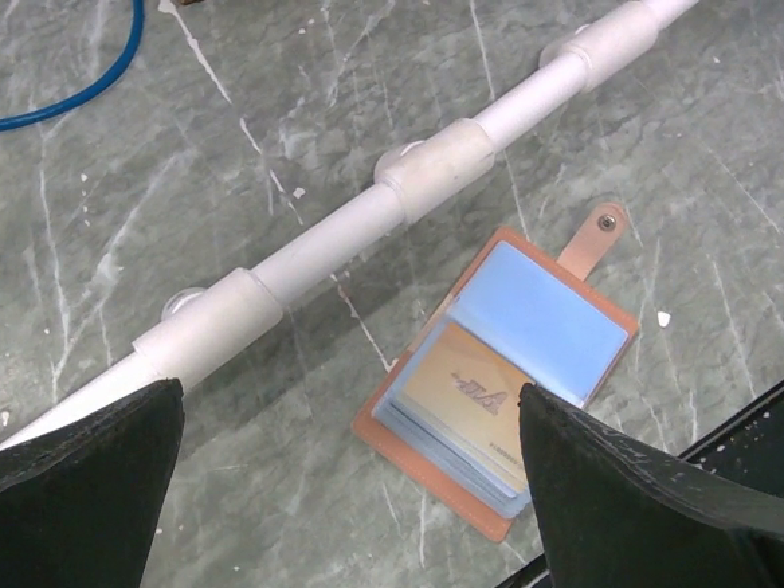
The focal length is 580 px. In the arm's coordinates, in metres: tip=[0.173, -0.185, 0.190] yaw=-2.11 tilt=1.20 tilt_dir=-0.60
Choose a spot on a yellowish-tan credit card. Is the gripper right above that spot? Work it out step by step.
Yellowish-tan credit card: pixel (467, 395)
Going straight down, the gripper lands at: (312, 456)
Error right in the picture ≈ 0.083 m
Error up in the picture ≈ 0.033 m
Picture right, in the arm's axes = (cos(yaw), sin(yaw)) = (cos(-2.11), sin(-2.11)) = (-0.513, -0.858)
Picture up, in the arm's axes = (-sin(yaw), cos(yaw)) = (0.858, -0.513)
Move = error right · picture right + error up · picture up = 0.083 · (-0.513, -0.858) + 0.033 · (0.858, -0.513) = (-0.014, -0.088) m
Goal = tip + move = (0.173, -0.185) + (-0.014, -0.088) = (0.159, -0.273) m
Length of the move = √((-0.014)² + (-0.088)²) = 0.089 m
Lined up (within 0.02 m)? 0.089 ≥ 0.02, so no
